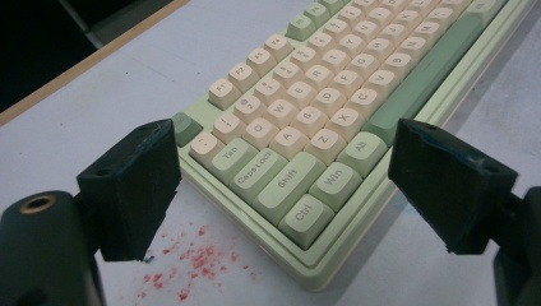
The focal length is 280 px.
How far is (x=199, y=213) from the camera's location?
178 millimetres

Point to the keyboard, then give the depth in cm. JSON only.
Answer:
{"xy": [332, 82], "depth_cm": 17.7}

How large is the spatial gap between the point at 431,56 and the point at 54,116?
0.368 metres

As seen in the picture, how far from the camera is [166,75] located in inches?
11.67

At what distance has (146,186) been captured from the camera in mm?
80

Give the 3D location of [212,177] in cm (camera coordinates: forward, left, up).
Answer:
(15.9, 3.4, -1.4)

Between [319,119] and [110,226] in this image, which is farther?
[319,119]

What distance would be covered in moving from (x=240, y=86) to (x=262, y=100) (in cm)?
2.3

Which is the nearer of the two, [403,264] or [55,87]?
[403,264]

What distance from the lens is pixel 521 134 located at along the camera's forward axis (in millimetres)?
154

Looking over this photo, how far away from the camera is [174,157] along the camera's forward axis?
9.9cm

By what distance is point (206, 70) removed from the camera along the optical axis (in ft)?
0.925

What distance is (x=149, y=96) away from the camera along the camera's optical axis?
28.1 cm

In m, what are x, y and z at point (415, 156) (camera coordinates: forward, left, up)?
(0.090, -0.047, -0.001)

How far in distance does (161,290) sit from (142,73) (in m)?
0.247

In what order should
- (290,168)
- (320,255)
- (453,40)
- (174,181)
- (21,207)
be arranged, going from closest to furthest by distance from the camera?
(21,207) < (174,181) < (320,255) < (290,168) < (453,40)

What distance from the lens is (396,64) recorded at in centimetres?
17.1

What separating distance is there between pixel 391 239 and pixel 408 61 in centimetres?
10.7
